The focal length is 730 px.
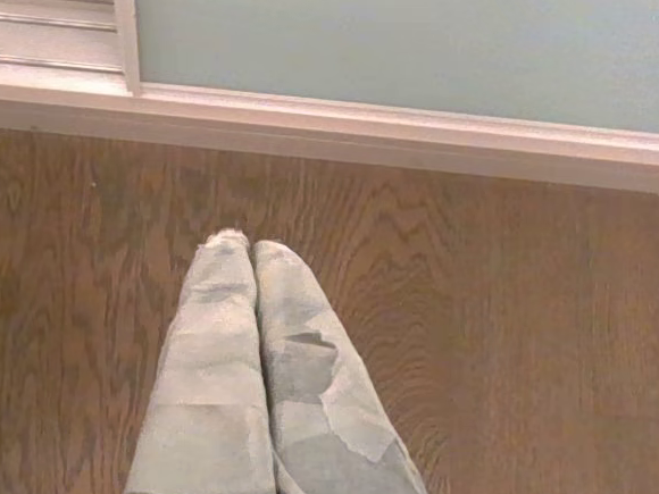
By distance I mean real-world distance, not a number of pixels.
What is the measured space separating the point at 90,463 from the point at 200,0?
38.4 centimetres

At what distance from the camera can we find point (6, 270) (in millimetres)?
621

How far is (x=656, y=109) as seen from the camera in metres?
0.660

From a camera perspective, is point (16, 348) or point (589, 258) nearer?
point (16, 348)

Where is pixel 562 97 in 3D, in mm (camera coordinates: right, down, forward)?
(179, -117, 637)

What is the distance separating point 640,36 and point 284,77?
0.250m

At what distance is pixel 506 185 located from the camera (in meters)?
0.750

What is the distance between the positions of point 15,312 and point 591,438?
21.03 inches

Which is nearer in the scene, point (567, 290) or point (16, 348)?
point (16, 348)

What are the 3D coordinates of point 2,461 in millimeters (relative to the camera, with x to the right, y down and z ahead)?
(-278, 184, 576)

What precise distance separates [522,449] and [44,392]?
0.430 meters

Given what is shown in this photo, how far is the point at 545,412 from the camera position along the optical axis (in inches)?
27.79

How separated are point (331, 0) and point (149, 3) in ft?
0.409

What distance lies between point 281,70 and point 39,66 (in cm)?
21.3

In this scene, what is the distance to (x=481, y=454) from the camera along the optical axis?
681 millimetres

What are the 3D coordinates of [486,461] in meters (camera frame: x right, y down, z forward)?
(0.137, 0.193, 0.680)

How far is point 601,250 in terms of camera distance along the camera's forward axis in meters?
0.759

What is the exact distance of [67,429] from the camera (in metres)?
0.597

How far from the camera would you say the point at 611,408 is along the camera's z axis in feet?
2.371

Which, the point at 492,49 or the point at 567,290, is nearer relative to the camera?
the point at 492,49

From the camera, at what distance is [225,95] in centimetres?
62.7
